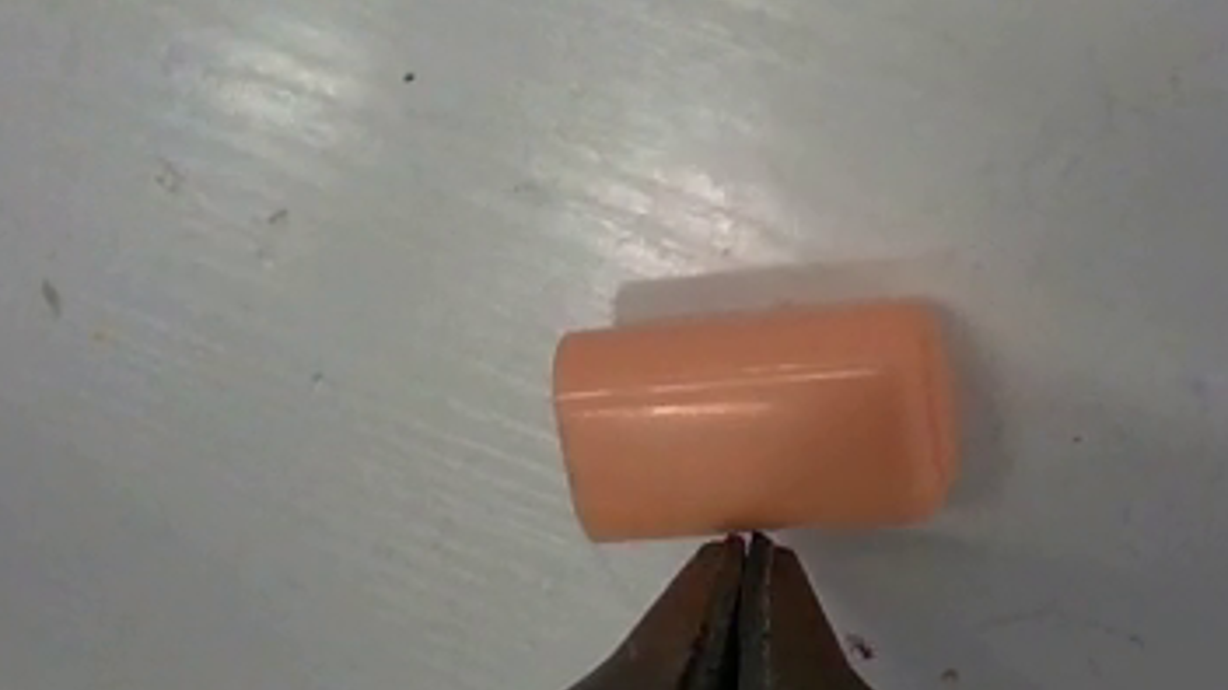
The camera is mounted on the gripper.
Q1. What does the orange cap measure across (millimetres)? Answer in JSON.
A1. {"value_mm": 23}

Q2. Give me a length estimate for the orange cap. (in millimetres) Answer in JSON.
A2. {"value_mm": 42}

